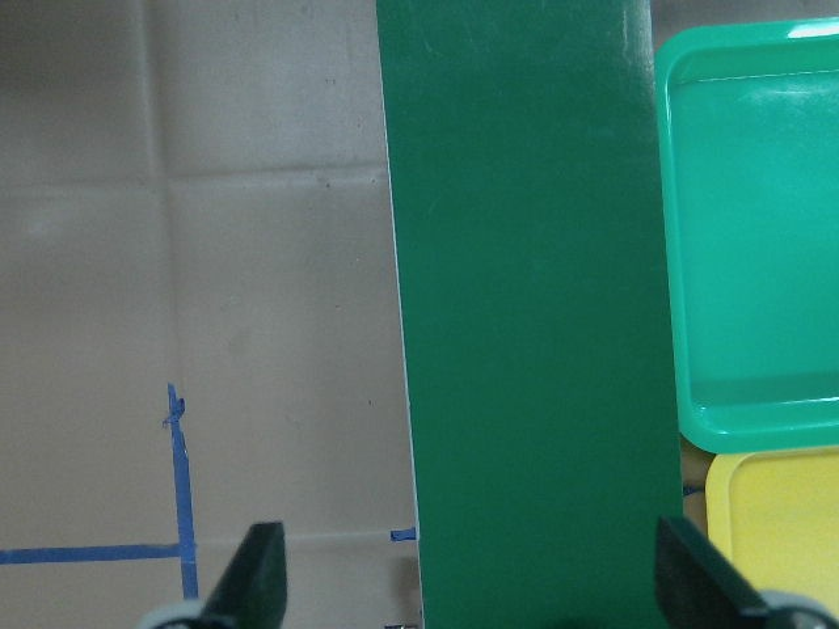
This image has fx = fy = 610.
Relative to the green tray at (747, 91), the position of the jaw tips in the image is lower.
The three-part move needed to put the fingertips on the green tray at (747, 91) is 20.1 cm to the right, 18.3 cm up and 25.4 cm forward.
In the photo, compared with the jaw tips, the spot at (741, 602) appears lower.
